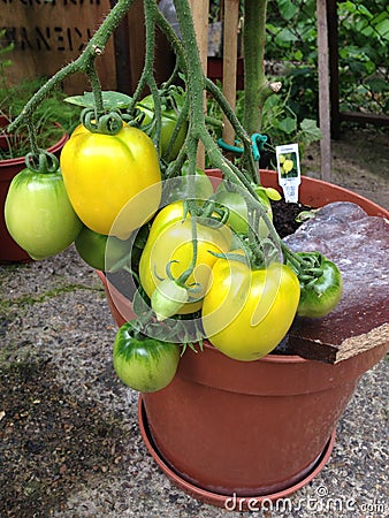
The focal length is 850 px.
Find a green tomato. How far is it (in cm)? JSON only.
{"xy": [40, 213], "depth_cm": 64.4}
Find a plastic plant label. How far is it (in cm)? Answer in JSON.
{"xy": [289, 170], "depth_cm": 96.2}
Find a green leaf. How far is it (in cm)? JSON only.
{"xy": [106, 100], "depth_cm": 73.6}
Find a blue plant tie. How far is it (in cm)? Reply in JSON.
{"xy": [254, 145], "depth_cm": 95.0}
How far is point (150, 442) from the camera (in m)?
0.942
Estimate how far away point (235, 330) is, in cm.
61.8
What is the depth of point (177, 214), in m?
0.629
